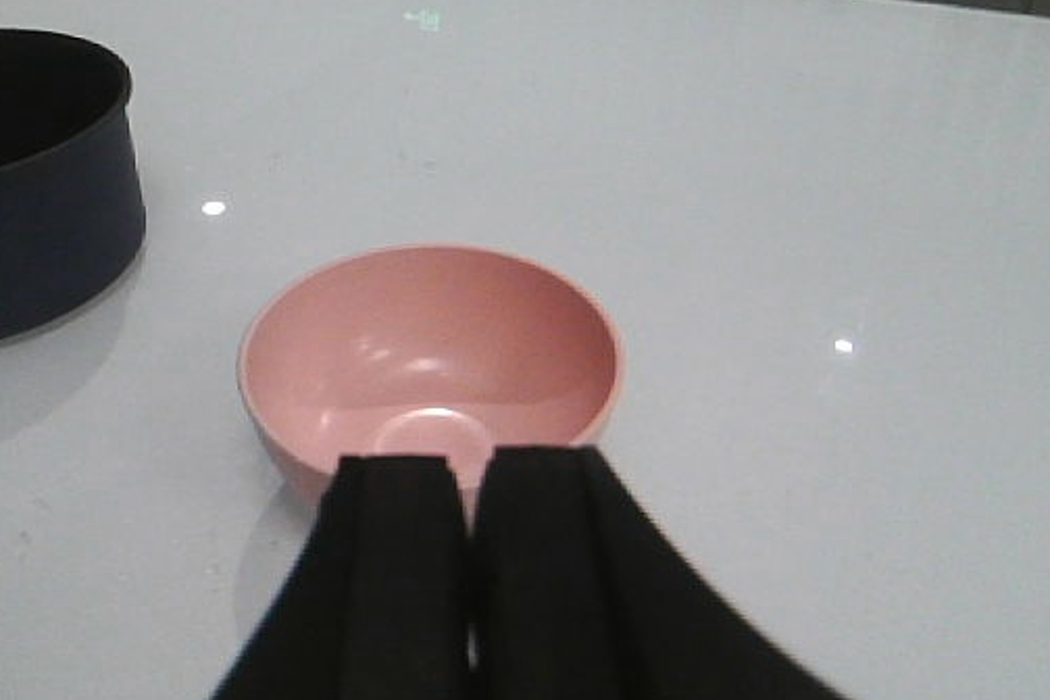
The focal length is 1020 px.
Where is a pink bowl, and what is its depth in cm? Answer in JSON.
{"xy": [455, 351], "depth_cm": 42.2}
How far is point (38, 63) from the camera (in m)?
0.542
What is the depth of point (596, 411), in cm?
35.9
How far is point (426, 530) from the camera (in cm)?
9.8
